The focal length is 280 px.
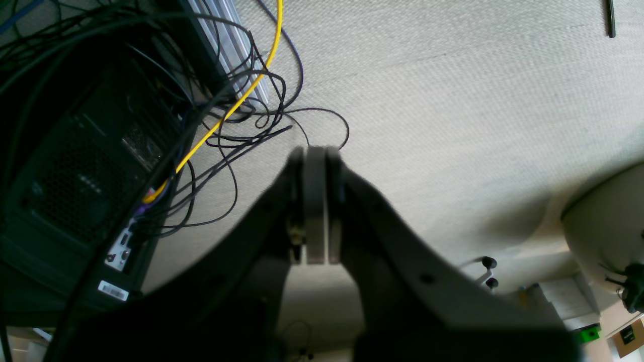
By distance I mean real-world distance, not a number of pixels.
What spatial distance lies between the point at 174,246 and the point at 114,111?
0.74 meters

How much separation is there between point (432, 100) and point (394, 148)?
165 millimetres

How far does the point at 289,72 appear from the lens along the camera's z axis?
0.59m

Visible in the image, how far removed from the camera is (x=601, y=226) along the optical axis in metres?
0.93

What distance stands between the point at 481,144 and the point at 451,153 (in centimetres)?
8.8

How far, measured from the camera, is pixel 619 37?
60.8 centimetres

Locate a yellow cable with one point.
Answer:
(231, 111)

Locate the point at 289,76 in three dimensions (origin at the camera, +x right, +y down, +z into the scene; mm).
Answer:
(-73, -227, 596)

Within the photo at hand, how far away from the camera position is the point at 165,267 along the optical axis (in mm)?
1159

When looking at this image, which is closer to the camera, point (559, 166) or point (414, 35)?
point (414, 35)

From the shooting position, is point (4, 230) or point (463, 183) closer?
point (4, 230)

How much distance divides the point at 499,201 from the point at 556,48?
23.06 inches

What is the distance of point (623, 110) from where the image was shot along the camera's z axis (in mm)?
772

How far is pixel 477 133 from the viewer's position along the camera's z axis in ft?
2.56

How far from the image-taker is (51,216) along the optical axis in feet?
1.09

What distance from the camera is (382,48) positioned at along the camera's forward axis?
1.881 ft

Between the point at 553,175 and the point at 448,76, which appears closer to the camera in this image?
the point at 448,76

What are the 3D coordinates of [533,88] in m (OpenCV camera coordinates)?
(0.529, -0.233, 0.687)
